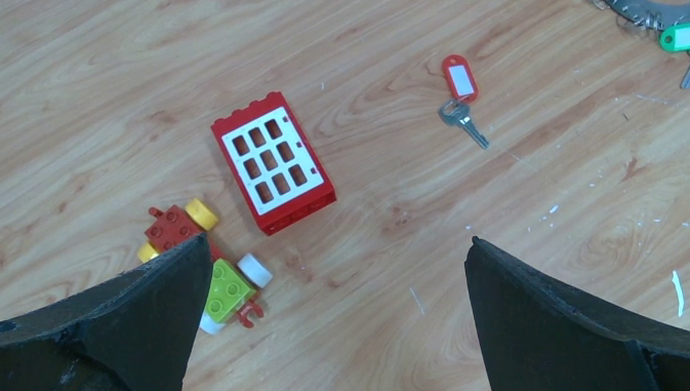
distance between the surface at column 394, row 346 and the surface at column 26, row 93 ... 402 mm
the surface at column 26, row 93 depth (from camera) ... 409 mm
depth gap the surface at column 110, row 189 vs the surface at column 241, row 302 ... 71 mm
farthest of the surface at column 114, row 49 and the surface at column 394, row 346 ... the surface at column 114, row 49
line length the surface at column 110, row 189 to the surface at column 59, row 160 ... 58 mm
